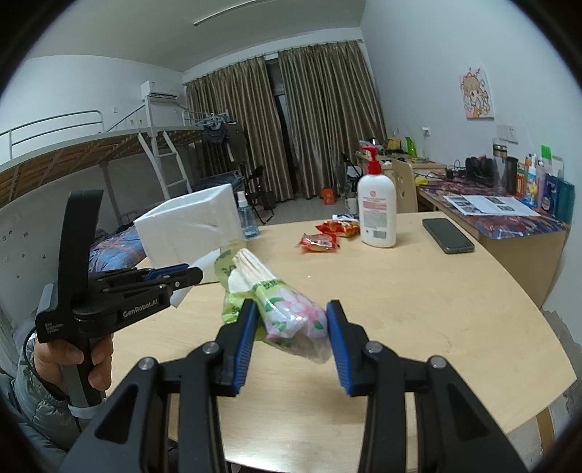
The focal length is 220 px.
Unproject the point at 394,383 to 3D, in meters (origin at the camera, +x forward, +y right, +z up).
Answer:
(0.054, 0.032, -0.042)

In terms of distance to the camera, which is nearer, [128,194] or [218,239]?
[218,239]

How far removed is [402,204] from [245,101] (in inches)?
132.06

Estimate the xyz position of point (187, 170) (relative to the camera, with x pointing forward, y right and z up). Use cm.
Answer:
(343.1, -181.3, 134.4)

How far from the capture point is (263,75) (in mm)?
2859

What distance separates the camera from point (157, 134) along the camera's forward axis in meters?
1.719

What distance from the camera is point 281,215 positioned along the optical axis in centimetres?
315.1

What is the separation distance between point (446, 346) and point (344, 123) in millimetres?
3588

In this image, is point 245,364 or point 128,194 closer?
point 245,364

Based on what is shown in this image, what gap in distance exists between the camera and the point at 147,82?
2.060 m

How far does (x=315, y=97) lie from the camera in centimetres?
291.9

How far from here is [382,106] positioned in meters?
2.678

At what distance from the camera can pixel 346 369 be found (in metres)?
0.070

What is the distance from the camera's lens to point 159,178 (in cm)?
158.7

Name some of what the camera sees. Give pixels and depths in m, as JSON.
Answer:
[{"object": "small spray bottle", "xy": [247, 218], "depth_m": 0.570}]

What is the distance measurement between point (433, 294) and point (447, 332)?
7.4 centimetres

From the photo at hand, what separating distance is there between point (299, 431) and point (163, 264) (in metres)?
0.374

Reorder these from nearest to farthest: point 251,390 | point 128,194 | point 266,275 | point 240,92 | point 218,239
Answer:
point 266,275 < point 251,390 < point 218,239 < point 128,194 < point 240,92
